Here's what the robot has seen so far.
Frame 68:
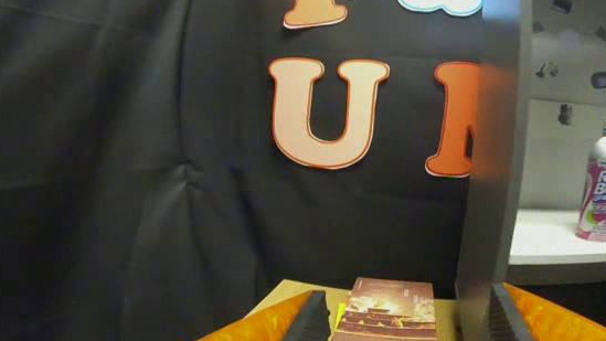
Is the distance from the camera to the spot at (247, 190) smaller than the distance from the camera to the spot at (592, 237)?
no

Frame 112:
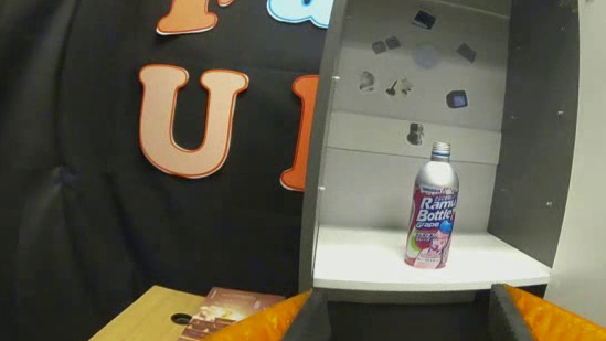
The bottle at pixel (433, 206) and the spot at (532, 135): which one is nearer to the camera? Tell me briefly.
The bottle at pixel (433, 206), I think.

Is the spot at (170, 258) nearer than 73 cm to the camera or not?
no

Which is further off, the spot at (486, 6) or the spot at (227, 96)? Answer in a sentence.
The spot at (227, 96) lies farther out.

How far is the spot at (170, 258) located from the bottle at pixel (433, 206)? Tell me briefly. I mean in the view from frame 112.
Roughly 83.7 cm in a straight line.

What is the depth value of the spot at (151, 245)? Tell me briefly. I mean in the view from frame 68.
Depth: 97.8 cm.

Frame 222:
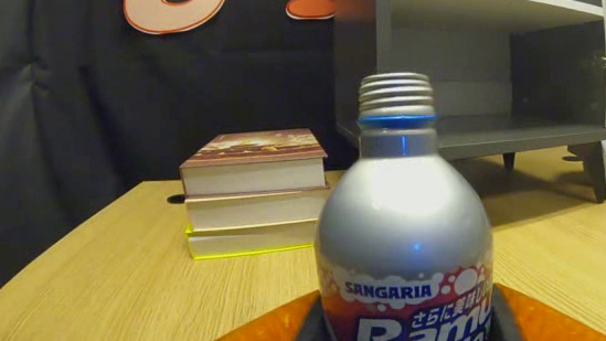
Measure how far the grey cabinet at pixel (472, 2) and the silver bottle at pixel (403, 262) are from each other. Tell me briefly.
roughly 37.9 cm

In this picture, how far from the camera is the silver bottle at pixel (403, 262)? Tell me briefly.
Maybe 9.0 cm.

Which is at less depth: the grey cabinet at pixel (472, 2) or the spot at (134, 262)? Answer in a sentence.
The grey cabinet at pixel (472, 2) is closer.

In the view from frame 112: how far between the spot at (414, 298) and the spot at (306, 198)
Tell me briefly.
Close to 53.2 cm.

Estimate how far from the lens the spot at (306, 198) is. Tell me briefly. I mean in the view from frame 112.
Roughly 41.0 cm.

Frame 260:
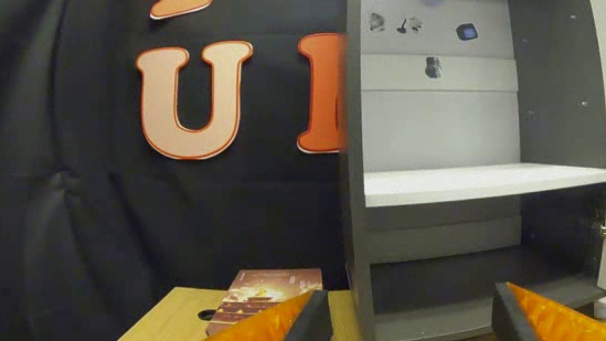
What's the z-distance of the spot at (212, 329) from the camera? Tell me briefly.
About 45.5 cm from the camera.

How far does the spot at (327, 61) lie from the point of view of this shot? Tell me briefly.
Estimated at 74.0 cm.

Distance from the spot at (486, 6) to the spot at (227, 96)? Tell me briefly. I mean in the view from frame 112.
Best guess: 67.9 cm.

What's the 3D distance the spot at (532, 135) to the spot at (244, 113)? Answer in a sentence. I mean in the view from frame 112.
My estimate is 68.4 cm.

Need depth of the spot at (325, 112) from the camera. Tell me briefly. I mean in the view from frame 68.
Around 94.1 cm.

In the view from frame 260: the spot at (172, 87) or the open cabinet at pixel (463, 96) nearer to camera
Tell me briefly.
The open cabinet at pixel (463, 96), it seems.

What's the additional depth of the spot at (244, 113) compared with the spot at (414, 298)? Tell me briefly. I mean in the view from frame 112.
Around 15.0 cm, I think.

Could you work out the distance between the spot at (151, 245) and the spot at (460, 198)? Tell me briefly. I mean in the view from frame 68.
Estimated: 89.3 cm.

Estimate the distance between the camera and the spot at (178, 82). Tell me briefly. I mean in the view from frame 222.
Close to 73.8 cm.

